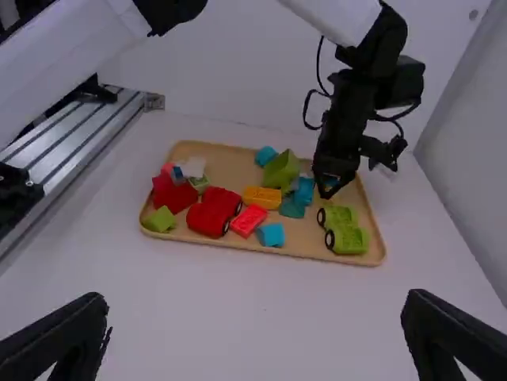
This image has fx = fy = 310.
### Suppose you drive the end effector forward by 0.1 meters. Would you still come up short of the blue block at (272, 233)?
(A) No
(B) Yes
B

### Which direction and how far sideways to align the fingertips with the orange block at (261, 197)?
0.009 meters right

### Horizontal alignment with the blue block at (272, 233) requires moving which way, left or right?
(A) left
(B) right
B

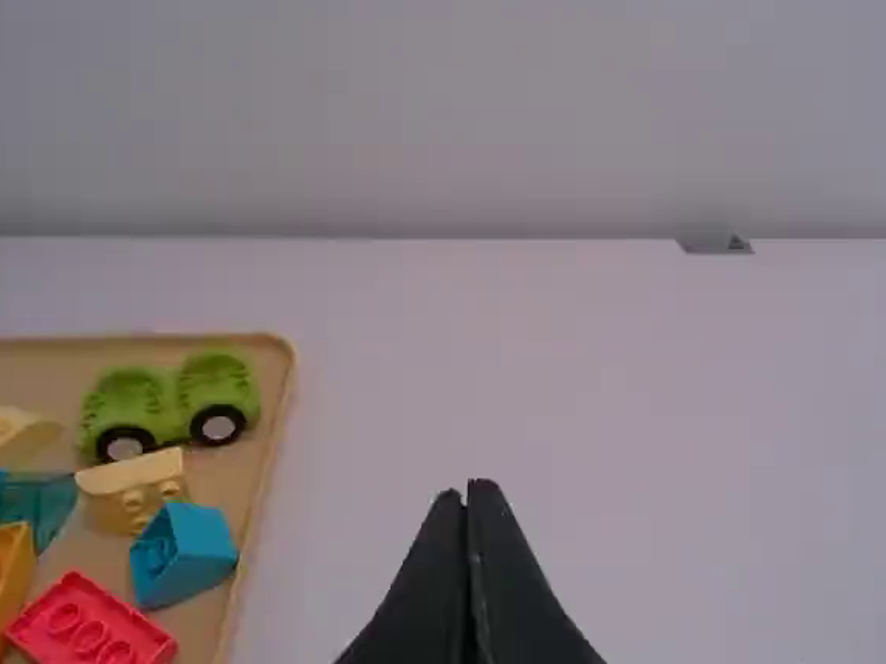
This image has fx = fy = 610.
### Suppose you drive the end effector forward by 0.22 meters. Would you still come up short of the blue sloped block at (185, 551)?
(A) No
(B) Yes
A

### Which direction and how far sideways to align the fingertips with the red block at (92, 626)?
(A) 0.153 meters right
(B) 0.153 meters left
B

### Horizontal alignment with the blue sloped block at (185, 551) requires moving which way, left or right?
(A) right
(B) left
B

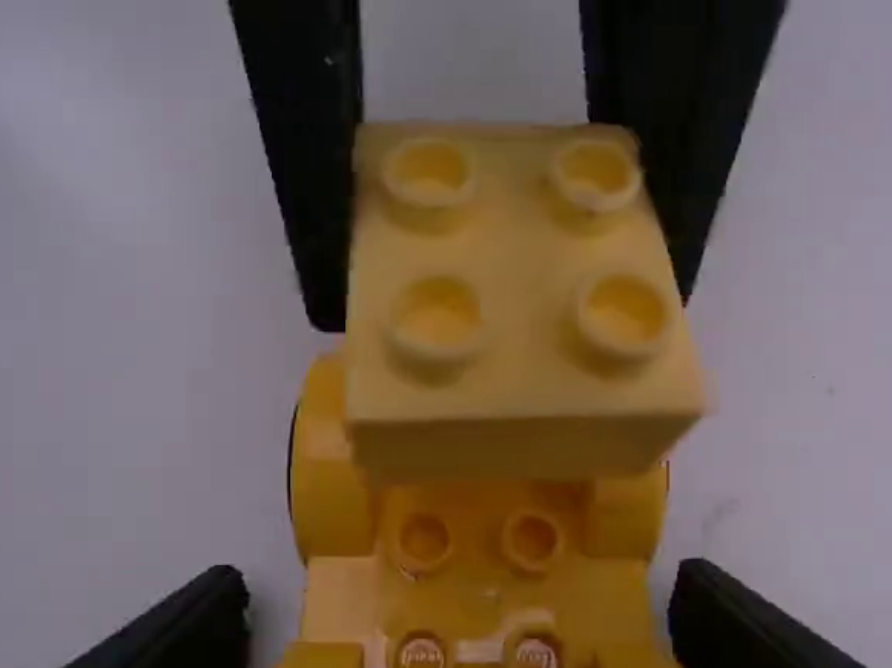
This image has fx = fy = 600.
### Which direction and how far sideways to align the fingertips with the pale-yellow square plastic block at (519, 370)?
0.005 meters right

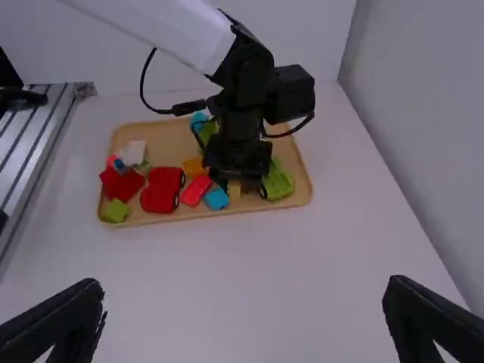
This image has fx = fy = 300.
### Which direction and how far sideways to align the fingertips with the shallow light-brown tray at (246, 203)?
0.004 meters right

